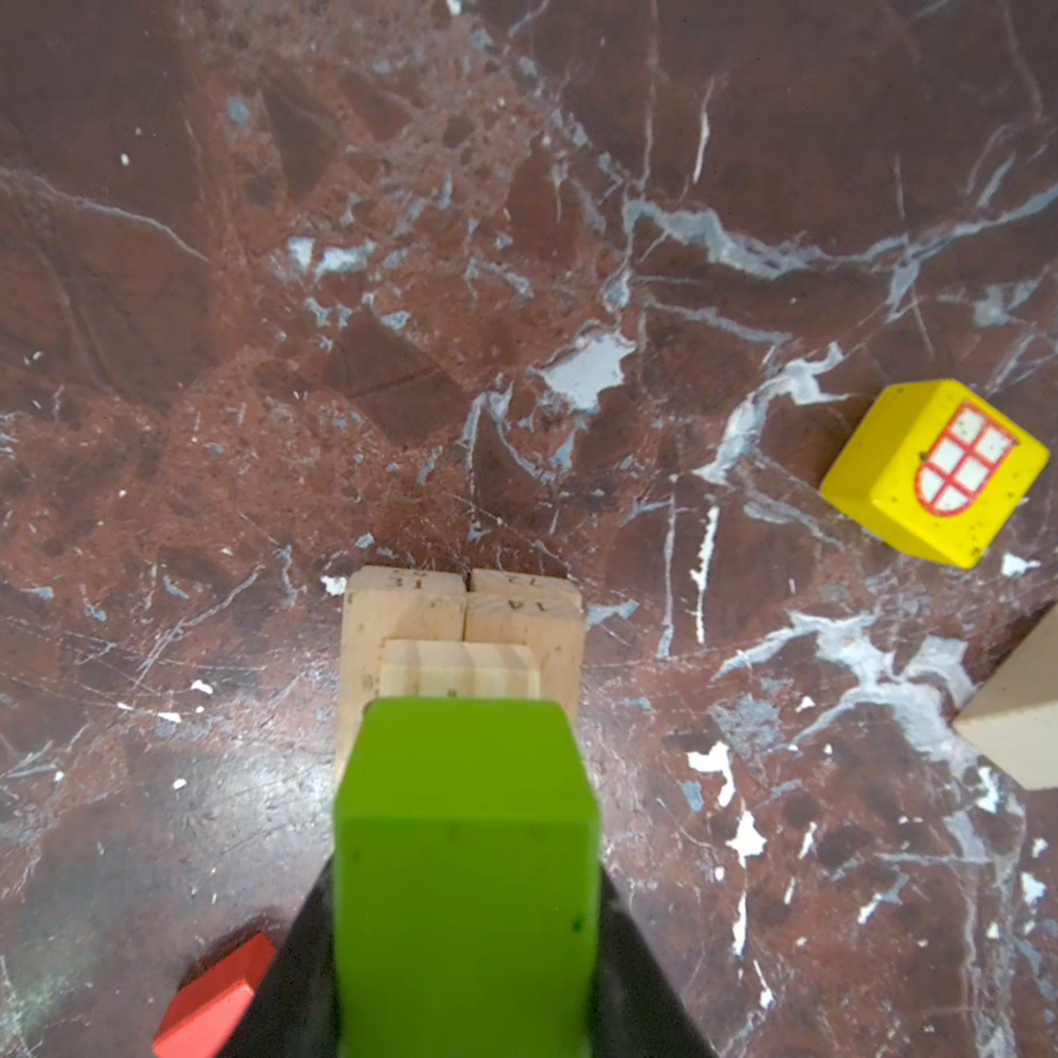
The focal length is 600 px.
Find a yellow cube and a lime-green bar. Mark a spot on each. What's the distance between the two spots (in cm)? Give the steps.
Yellow cube: at (938, 465), depth ≈ 12.8 cm
Lime-green bar: at (468, 817), depth ≈ 6.7 cm
Gap across the image ≈ 11.1 cm
Depth gap = 12.8 − 6.7 = 6.1 cm
Distance = √(gap across the image² + depth gap²) = √(11.1² + 6.1²) = 12.7 cm
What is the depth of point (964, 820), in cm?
16.2
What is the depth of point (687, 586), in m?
0.15
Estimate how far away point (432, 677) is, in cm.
10.8
